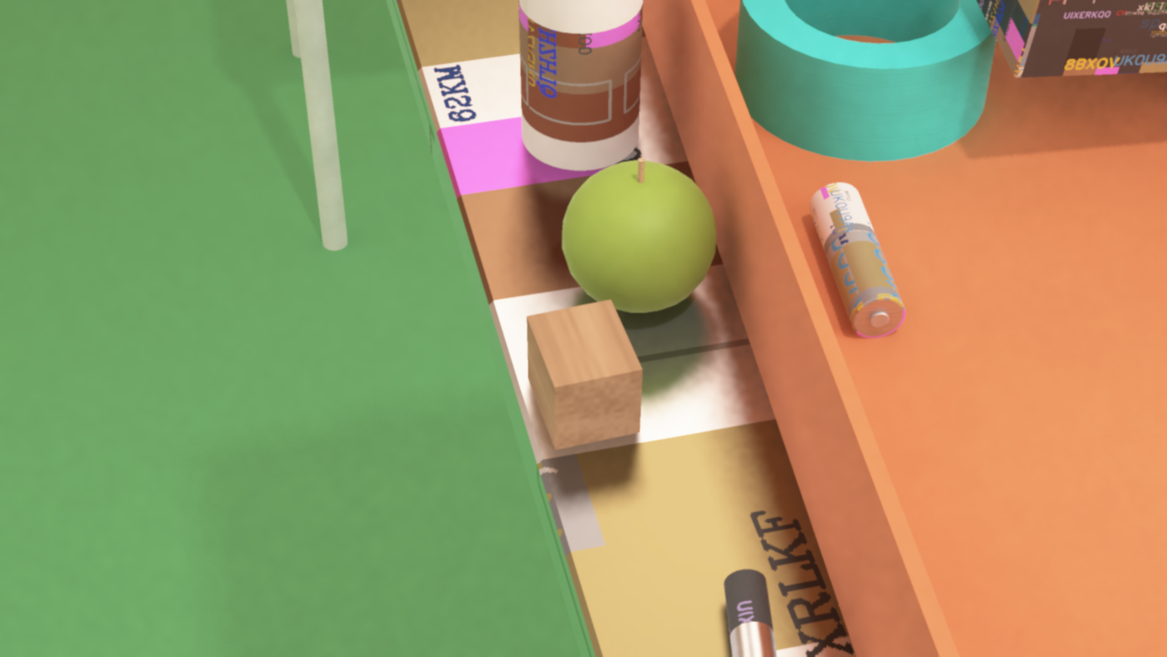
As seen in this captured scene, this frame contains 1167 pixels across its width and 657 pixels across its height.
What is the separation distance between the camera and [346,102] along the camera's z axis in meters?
2.36

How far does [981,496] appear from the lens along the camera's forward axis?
67.4 cm

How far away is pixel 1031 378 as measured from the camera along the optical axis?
0.72 m

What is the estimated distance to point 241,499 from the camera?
1.88m

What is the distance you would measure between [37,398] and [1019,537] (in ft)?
4.93

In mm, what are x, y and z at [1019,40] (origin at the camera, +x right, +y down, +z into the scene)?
(172, -114, 755)

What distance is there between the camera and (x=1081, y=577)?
648 millimetres

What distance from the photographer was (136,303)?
2089 mm

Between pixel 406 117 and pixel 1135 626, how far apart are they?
5.854 ft

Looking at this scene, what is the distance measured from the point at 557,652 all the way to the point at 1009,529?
1.12 metres

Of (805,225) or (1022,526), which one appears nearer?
(1022,526)

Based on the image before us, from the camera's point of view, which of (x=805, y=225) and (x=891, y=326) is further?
(x=805, y=225)

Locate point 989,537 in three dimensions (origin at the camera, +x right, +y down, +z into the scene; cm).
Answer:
(14.0, 7.2, 66.0)

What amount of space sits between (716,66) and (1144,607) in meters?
0.26

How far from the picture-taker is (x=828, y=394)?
62.4 centimetres

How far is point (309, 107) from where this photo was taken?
202.3 cm

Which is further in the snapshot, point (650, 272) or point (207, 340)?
point (207, 340)
